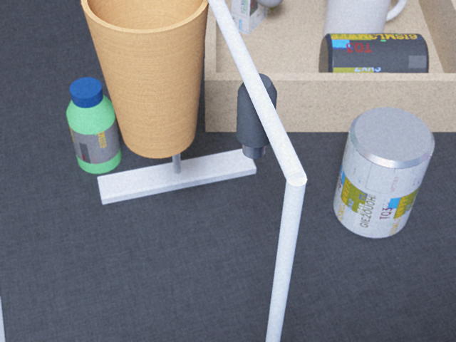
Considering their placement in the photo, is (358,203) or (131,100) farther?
(358,203)

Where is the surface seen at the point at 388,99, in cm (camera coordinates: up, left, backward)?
(7.6, -17.0, -67.7)

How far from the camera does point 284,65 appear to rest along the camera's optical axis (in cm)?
78.2

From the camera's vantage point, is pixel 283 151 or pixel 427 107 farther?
pixel 427 107

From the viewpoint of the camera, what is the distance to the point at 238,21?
0.81m

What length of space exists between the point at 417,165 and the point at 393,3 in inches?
15.97

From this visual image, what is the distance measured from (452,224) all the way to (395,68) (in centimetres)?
17.9

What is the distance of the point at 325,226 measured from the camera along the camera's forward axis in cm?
62.8

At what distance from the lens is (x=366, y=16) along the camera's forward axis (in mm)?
751

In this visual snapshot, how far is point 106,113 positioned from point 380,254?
0.30 metres

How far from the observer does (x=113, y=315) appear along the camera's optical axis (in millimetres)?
561

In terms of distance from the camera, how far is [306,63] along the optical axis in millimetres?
785

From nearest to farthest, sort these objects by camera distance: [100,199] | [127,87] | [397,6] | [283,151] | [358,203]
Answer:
[283,151] → [127,87] → [358,203] → [100,199] → [397,6]

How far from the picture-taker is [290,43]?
2.663 feet

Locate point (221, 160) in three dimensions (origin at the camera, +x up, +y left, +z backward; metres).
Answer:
(0.011, 0.006, -0.666)

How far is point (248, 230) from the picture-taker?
62.3 cm

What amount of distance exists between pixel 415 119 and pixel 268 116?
33.9cm

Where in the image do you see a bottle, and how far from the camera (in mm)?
(93, 127), 618 mm
